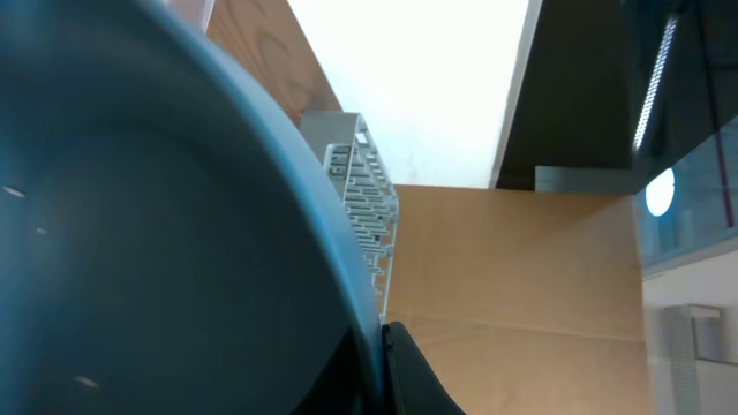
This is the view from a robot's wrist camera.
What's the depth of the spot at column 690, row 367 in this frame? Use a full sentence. The distance from the camera to the spot at column 690, row 367 is 103.0 inches.
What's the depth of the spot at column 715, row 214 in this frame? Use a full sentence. The distance from the camera to the spot at column 715, row 214 is 85.0 inches.
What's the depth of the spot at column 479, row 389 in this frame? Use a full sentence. The distance from the camera to the spot at column 479, row 389 is 40.6 inches.
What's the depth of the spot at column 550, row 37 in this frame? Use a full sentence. The distance from the camera to the spot at column 550, row 37 is 26.0 inches.
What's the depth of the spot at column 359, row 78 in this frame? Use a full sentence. The distance from the camera to the spot at column 359, row 78 is 29.4 inches.
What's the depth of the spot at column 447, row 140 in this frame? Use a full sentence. The distance from the camera to the spot at column 447, row 140 is 38.0 inches.
